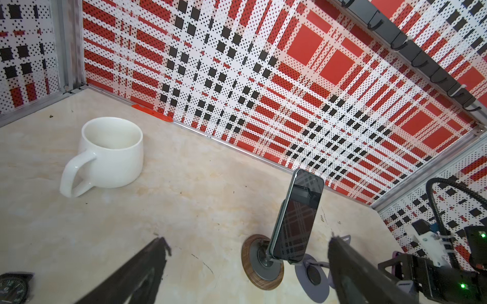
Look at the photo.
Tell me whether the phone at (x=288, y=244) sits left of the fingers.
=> no
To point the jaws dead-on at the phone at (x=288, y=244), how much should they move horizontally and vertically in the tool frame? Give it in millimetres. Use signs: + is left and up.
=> [-71, -174]
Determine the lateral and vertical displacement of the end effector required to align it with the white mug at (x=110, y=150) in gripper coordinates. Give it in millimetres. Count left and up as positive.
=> [202, -27]
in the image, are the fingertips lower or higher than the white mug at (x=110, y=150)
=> lower
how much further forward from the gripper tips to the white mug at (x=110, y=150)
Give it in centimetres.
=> 16.5
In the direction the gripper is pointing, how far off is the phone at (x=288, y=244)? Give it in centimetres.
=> 12.7
